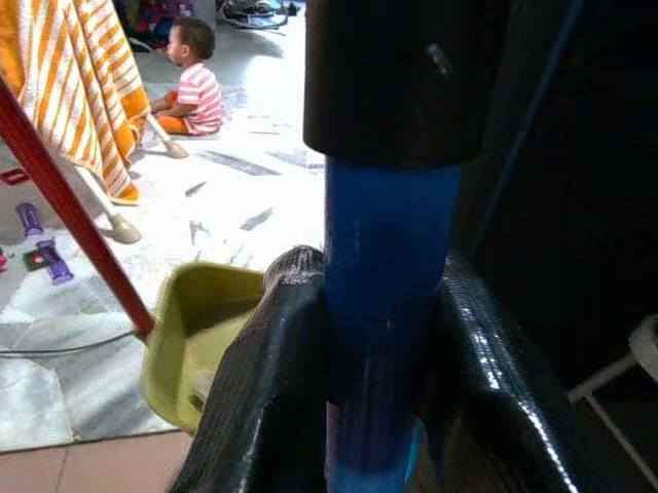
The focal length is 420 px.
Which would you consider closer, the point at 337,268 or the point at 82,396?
the point at 337,268

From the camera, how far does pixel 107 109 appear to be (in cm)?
117.8

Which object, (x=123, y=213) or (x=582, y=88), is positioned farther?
(x=123, y=213)

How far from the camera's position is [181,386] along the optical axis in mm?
624

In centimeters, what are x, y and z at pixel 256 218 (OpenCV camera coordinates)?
(-23.6, -7.3, 136.2)

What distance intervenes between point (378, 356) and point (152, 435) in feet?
2.938

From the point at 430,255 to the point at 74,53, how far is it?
50.47 inches

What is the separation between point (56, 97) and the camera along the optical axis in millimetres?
1037

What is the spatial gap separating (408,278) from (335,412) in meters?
0.037

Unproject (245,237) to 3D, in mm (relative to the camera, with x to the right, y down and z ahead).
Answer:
(-257, -9, 1283)

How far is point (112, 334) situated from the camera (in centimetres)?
96.9

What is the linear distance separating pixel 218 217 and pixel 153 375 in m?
0.867

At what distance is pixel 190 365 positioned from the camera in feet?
2.194

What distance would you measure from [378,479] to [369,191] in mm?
71

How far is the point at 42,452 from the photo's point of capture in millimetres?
775

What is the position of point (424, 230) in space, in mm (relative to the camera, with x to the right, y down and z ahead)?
(14, -1, 60)

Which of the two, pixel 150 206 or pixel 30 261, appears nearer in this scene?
pixel 30 261

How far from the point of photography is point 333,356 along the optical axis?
0.075m

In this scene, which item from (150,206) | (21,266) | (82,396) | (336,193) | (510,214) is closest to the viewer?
(336,193)

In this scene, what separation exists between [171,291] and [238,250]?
63.4 cm

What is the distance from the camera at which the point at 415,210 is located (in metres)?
0.058

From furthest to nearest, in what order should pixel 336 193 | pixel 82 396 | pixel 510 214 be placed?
pixel 82 396 > pixel 510 214 > pixel 336 193

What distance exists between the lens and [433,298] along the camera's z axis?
69mm
